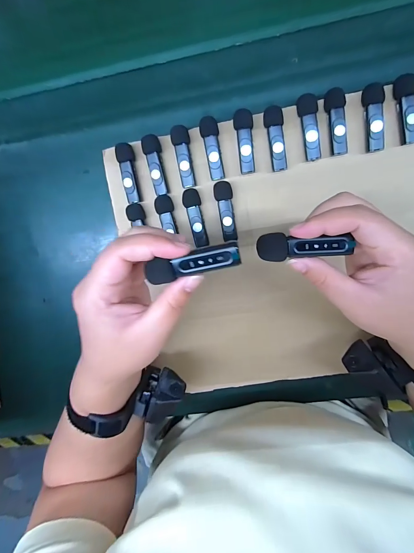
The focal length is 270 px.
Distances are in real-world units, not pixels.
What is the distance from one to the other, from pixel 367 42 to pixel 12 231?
46.1 cm

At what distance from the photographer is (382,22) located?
24.4 cm

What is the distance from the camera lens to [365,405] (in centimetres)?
39.0

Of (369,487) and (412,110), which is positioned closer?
(369,487)

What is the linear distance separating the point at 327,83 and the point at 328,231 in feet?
0.613

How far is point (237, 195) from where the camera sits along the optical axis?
0.291m

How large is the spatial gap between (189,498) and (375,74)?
40.5 centimetres

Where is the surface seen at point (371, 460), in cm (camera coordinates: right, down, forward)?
(12.5, 13.6, 22.2)

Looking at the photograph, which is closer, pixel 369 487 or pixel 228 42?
pixel 369 487

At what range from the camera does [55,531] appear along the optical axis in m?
0.245

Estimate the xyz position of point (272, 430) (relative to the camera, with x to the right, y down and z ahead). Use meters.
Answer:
(0.063, 0.141, 0.275)

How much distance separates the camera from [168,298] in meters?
0.183

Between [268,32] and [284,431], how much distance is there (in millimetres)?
405

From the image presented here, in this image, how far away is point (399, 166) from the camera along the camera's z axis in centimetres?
26.5

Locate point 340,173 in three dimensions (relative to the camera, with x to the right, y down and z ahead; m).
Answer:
(0.142, -0.112, 0.273)

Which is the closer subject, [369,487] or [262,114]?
[369,487]

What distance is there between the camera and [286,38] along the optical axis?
25.7 cm

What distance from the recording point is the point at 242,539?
19.6 centimetres

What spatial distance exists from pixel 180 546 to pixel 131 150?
12.98 inches

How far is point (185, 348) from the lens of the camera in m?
0.369

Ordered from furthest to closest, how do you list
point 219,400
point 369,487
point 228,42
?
1. point 219,400
2. point 228,42
3. point 369,487

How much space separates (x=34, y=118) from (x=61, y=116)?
0.108 feet

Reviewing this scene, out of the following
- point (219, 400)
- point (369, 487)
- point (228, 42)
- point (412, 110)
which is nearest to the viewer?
point (369, 487)
